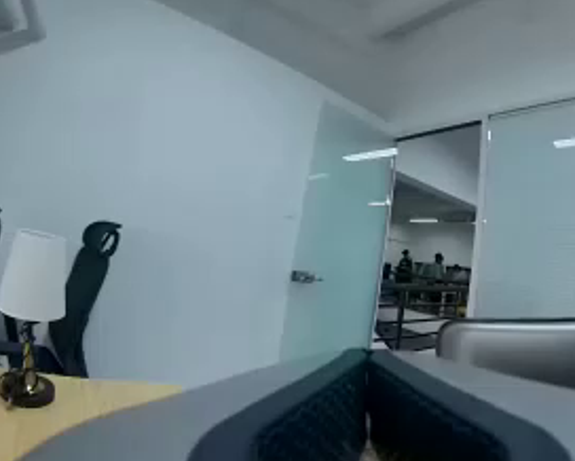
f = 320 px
Depth of point (189, 157) from the viewer?
1.87 meters

Give the range difference of point (316, 185) relative to point (478, 307).
0.51 meters

depth check: point (373, 208) beyond point (502, 286)? True or false?
true

What's the camera depth reading for point (197, 197)?
1.91 meters

Estimate the distance between the camera and point (354, 47).
2.50 meters

